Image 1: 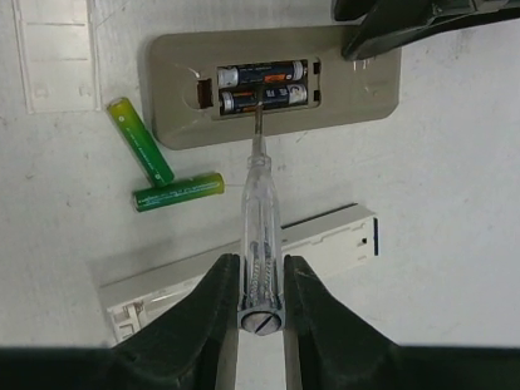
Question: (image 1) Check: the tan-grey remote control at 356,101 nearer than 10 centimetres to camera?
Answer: No

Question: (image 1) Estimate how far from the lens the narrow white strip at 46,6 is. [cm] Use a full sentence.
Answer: The z-distance from the camera to the narrow white strip at 46,6 is 19.3 centimetres.

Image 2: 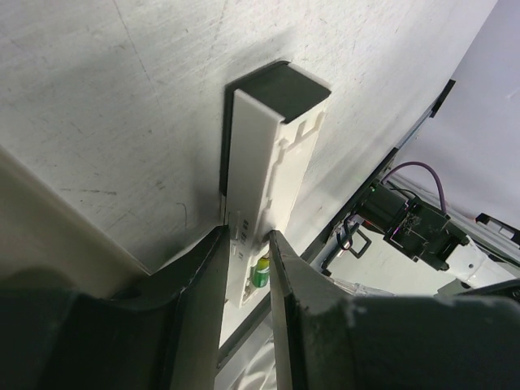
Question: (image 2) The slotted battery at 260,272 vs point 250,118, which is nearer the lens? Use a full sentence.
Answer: Of the slotted battery at 260,272 and point 250,118, the camera is closer to point 250,118.

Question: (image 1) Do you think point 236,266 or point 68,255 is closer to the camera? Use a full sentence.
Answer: Weighing point 236,266 against point 68,255 for camera distance, the nearer is point 236,266.

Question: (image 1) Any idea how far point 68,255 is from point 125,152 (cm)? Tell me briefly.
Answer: Going straight from point 68,255 to point 125,152 covers 5.5 centimetres.

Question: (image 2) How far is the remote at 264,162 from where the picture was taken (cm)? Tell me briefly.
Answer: The depth at the remote at 264,162 is 10.3 centimetres.

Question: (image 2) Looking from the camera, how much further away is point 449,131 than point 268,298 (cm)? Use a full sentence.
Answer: Point 449,131 is farther from the camera than point 268,298 by 26.8 centimetres.

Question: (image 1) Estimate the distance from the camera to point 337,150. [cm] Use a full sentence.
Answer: The estimated depth of point 337,150 from the camera is 27.5 centimetres.

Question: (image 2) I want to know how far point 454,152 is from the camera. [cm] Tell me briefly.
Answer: From the lens, point 454,152 is about 70.9 centimetres away.

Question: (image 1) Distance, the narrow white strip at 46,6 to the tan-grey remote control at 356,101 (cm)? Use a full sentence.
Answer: The distance from the narrow white strip at 46,6 to the tan-grey remote control at 356,101 is 14.3 centimetres.

